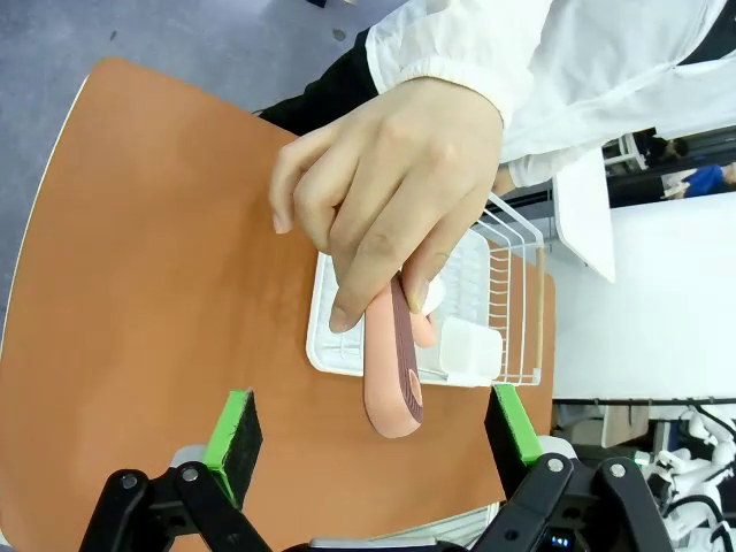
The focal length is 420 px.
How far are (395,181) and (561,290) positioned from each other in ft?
5.431

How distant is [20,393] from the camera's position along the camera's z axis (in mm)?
309

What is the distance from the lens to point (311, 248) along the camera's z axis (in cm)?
58.0

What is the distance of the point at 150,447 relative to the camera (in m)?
0.398

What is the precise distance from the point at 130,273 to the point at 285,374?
0.235 m

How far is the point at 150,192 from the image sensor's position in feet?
1.430

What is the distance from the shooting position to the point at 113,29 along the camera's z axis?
101.7cm

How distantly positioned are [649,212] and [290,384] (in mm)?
1555

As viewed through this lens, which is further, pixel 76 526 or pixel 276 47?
pixel 276 47

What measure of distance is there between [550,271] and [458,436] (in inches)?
46.84

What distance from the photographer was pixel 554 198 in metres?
1.121

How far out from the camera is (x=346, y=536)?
1.823 feet

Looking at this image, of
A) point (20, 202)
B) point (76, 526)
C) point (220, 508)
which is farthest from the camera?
point (20, 202)

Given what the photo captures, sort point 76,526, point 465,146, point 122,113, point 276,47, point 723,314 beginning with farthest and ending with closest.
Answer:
point 276,47 > point 723,314 > point 122,113 > point 76,526 > point 465,146

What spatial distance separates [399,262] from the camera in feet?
0.687

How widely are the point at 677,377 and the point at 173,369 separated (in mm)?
1593

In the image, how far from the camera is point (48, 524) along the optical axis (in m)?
0.290

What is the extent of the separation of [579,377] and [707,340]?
22.16 inches

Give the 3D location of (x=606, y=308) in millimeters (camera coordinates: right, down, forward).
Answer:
(961, 103, 1483)

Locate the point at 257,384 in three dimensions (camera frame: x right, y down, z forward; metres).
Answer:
(-0.138, 0.128, 0.502)

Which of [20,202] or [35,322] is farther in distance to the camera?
[20,202]

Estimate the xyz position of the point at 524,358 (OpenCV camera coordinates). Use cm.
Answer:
(38.3, 18.2, 95.2)

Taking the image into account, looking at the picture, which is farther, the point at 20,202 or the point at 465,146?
the point at 20,202
